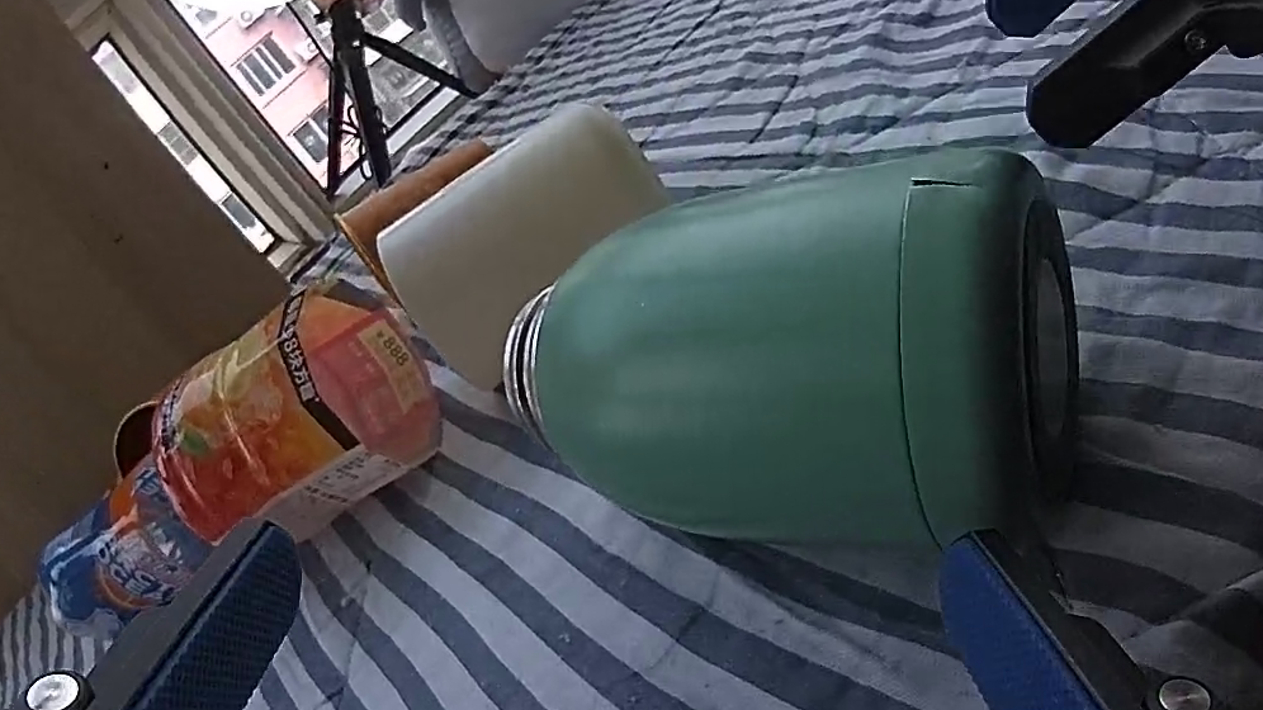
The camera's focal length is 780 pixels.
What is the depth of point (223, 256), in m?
0.605
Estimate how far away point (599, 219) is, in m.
0.264
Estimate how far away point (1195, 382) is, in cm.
13.4
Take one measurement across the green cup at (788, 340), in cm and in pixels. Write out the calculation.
Real size ≈ 6.7 cm
Opposite edges: (766, 185), (818, 540)
Apparent size = √((818 − 766)² + (540 − 185)²) = 359 px
